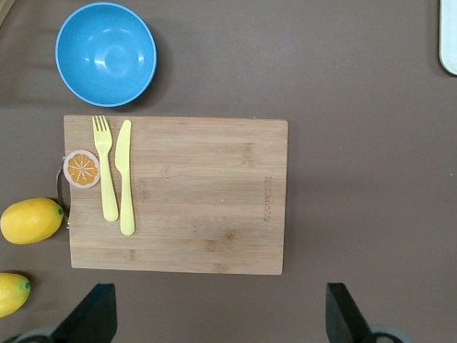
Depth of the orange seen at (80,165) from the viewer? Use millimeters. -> It's about 527 mm away.
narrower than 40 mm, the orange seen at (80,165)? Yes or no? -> No
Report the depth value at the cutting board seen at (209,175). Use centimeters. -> It's about 52.8 cm away.
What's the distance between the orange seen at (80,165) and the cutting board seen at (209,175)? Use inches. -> About 7.5 in, straight-line.
